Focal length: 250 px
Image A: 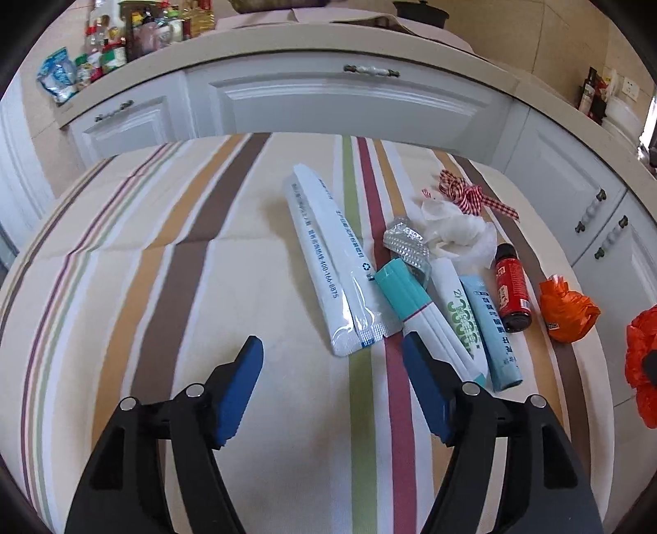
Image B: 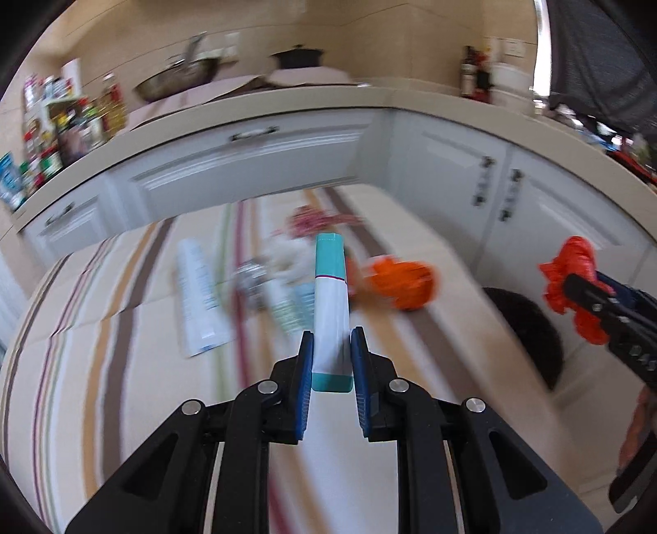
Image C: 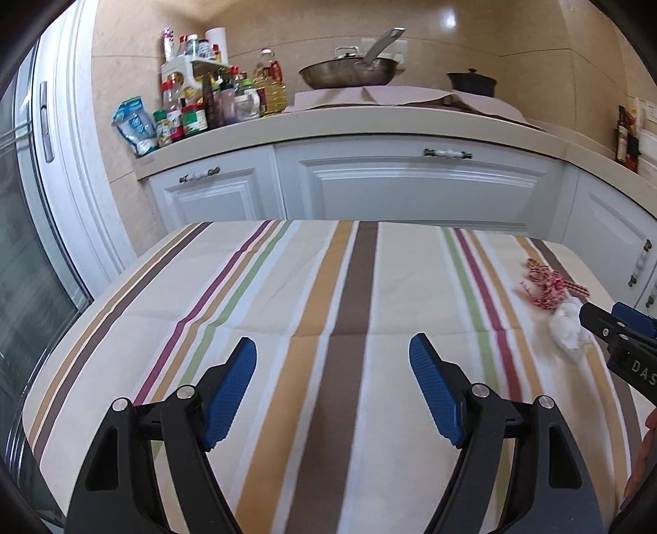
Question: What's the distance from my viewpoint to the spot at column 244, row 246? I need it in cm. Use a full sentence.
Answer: The depth at the spot at column 244, row 246 is 35.1 cm.

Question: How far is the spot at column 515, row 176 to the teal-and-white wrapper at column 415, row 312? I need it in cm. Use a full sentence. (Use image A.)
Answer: A string stretched from the spot at column 515, row 176 to the teal-and-white wrapper at column 415, row 312 would measure 67.3 cm.

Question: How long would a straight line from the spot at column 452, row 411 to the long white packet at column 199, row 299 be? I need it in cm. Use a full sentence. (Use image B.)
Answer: The distance of the spot at column 452, row 411 from the long white packet at column 199, row 299 is about 21.0 cm.

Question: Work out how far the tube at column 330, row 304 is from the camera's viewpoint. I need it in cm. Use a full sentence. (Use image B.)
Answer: The image puts the tube at column 330, row 304 at a depth of 12.3 cm.

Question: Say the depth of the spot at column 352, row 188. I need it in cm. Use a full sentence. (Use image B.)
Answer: The spot at column 352, row 188 lies at roughly 41.1 cm from the camera.

